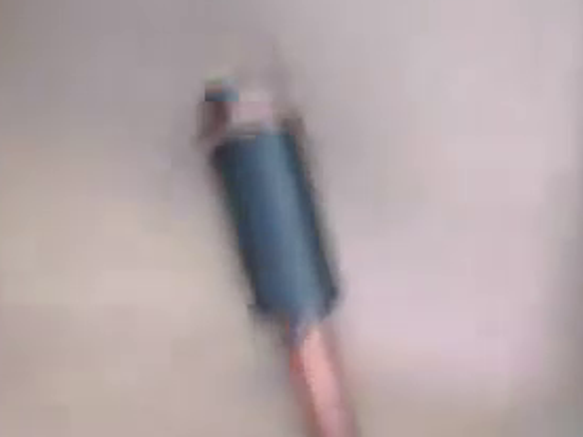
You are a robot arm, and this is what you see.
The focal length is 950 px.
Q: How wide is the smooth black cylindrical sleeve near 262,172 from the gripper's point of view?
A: 1.5 centimeters
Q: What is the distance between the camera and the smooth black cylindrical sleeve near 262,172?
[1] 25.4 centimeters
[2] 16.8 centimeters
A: 2
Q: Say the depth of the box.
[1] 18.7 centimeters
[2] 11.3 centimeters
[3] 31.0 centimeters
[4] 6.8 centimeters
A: 1
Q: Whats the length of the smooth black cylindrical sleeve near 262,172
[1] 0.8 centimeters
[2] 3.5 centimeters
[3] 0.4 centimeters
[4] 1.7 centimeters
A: 2
